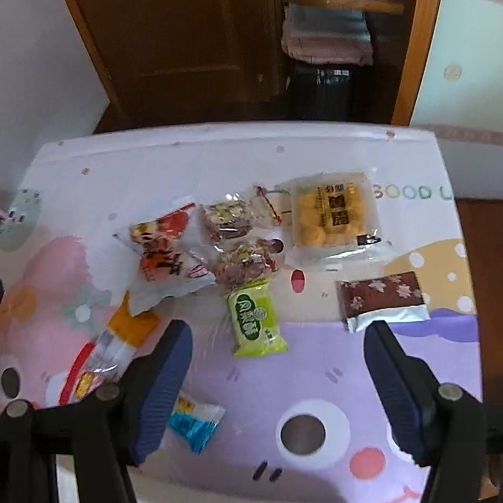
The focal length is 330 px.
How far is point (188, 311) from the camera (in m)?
0.322
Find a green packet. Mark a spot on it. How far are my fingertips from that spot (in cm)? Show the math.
Where the fingertips would meet: at (280, 330), depth ≈ 12.9 cm
Green packet: at (256, 334), depth ≈ 29.1 cm
Forward = object depth − fingertip depth = 29.1 − 12.9 = 16.2 cm
Right of the fingertips ≈ -2.0 cm
Down from the fingertips ≈ 4.9 cm
Straight-line distance = √(forward² + right² + down²) = √(16.2² + (-2.0)² + 4.9²) = 17.0 cm
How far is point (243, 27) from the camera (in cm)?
113.4
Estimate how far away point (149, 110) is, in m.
1.511
